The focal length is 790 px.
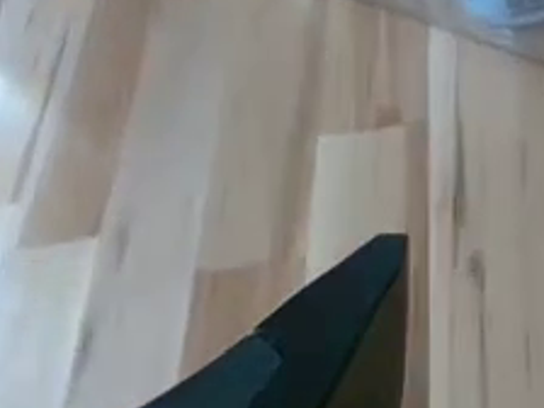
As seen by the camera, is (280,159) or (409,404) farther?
(280,159)

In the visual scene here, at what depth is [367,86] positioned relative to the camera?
29.9 cm

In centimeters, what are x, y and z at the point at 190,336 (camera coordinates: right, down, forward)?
(-2.6, 4.5, 28.6)

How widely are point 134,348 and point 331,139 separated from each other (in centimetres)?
10.0

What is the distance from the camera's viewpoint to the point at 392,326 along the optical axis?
89 millimetres

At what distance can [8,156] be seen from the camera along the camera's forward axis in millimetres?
367

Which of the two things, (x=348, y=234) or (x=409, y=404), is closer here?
(x=409, y=404)

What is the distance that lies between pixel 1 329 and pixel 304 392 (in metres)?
0.279

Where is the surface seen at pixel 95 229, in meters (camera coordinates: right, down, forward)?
(-0.065, 0.009, 0.327)

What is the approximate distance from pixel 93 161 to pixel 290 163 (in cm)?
9.0

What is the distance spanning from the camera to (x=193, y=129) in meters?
0.328

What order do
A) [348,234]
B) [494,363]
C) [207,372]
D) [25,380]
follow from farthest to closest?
[25,380] → [348,234] → [494,363] → [207,372]

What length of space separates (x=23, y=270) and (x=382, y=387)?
269mm

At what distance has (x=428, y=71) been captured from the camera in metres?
0.290

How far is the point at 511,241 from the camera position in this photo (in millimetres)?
247

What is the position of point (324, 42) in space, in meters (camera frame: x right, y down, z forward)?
(0.021, -0.065, 0.318)

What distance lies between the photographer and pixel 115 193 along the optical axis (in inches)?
13.04

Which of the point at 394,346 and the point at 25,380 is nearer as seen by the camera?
the point at 394,346

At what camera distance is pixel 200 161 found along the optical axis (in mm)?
319

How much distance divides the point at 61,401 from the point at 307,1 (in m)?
0.178

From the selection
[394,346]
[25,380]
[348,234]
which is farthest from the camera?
[25,380]

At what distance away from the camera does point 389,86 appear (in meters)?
0.295

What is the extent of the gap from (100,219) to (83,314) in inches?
1.50
